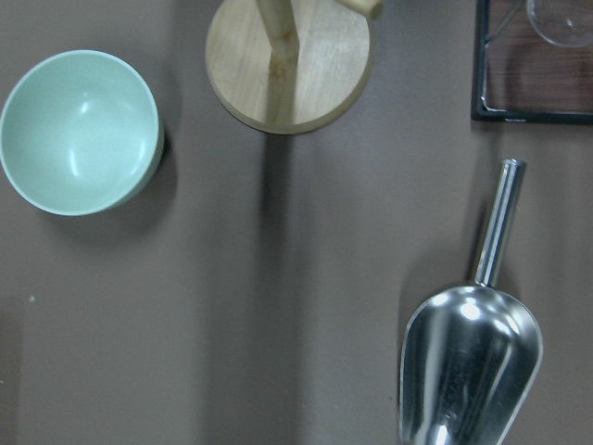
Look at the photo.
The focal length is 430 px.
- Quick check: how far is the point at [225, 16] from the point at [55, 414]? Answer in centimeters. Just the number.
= 38.7
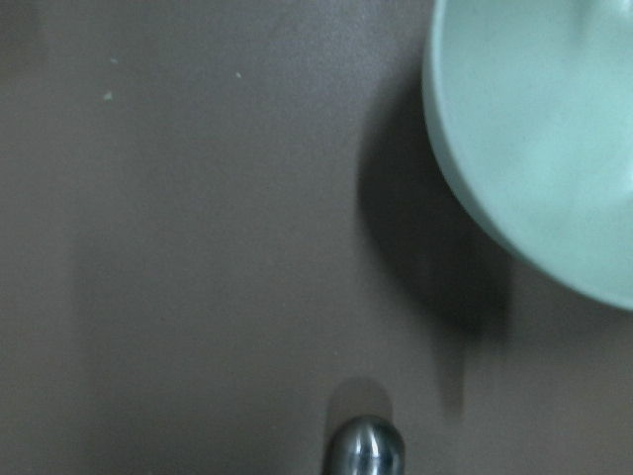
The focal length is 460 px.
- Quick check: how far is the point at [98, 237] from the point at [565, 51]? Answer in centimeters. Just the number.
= 18.5
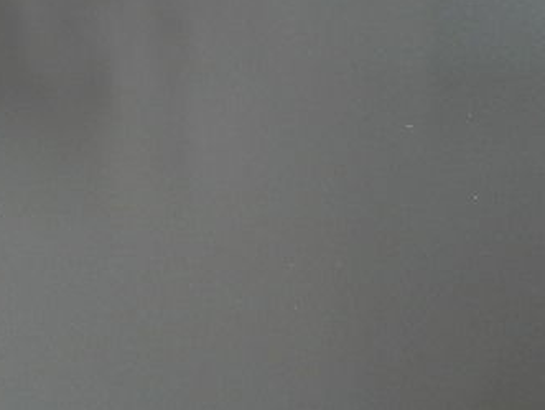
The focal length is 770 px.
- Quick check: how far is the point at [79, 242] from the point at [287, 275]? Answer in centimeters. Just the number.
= 10.4
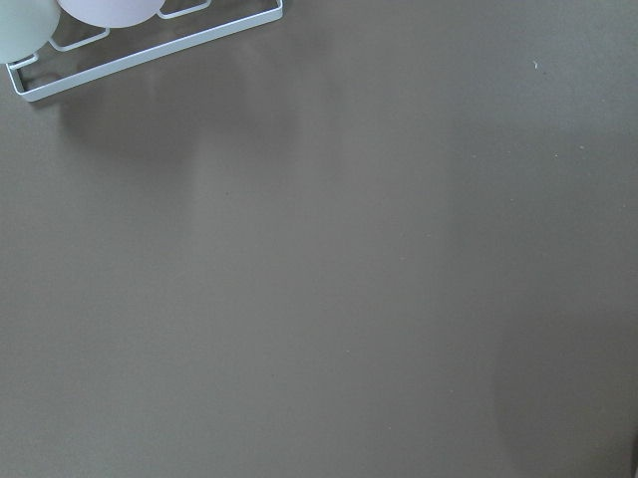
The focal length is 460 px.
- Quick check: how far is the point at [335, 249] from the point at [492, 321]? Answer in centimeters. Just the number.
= 14.4
